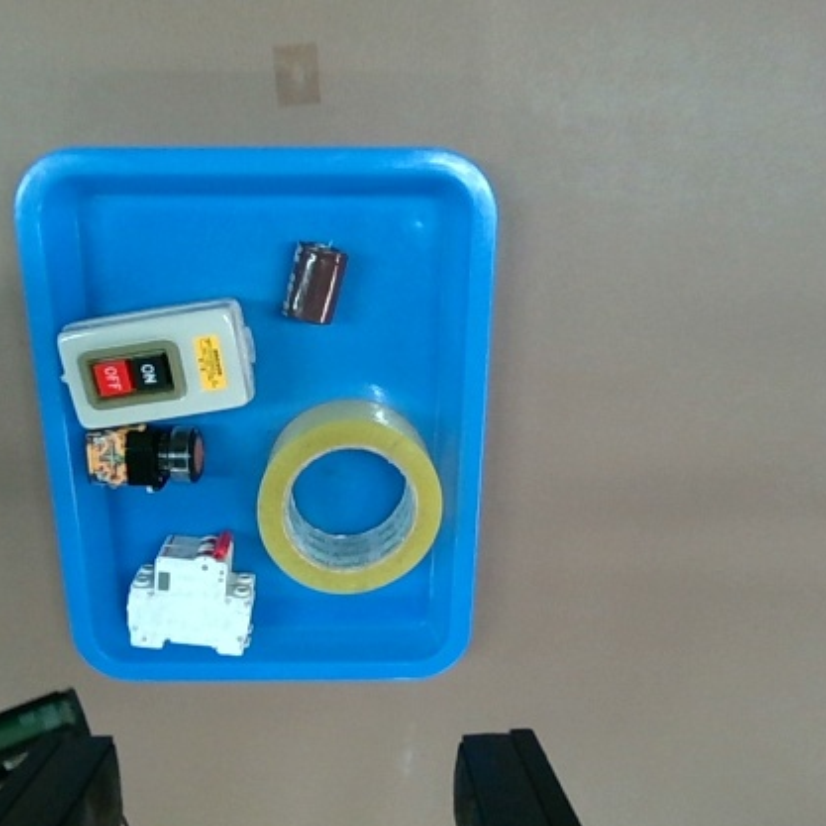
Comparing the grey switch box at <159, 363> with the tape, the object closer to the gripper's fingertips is the grey switch box.
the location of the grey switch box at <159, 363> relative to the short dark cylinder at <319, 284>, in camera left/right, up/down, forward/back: 3.4 in left, 1.9 in down and 0.6 in back
